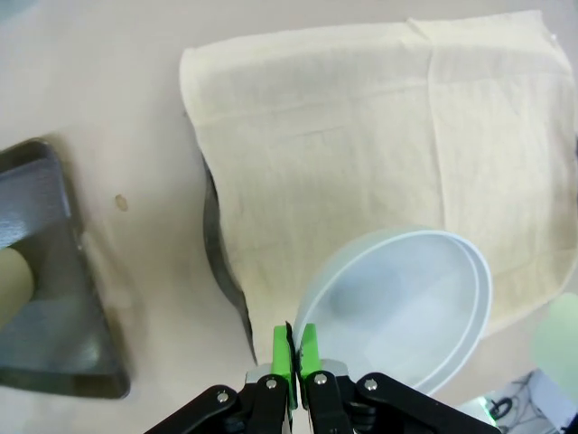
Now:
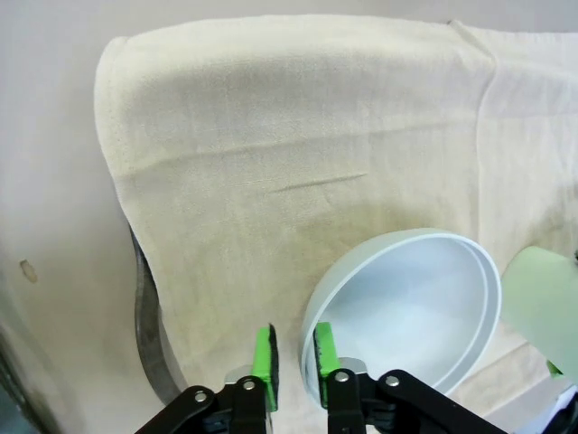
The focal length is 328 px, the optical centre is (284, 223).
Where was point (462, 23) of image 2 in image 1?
[414, 19]
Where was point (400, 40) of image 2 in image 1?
[365, 38]
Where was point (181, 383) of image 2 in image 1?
[230, 282]
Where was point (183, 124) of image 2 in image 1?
[233, 98]
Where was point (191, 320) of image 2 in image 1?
[240, 226]
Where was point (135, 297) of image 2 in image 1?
[200, 213]
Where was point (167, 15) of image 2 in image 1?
[216, 34]
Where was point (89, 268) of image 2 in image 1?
[169, 195]
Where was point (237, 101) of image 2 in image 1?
[265, 83]
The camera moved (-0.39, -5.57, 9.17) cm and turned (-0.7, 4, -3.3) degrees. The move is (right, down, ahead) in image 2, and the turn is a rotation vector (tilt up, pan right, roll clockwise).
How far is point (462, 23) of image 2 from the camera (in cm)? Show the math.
In image 1: (414, 19)
Lens distortion: too large to triangulate
Estimated depth ≈ 17.0 cm
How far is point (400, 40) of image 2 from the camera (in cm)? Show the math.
In image 1: (365, 38)
Lens distortion: too large to triangulate
Estimated depth ≈ 15.9 cm
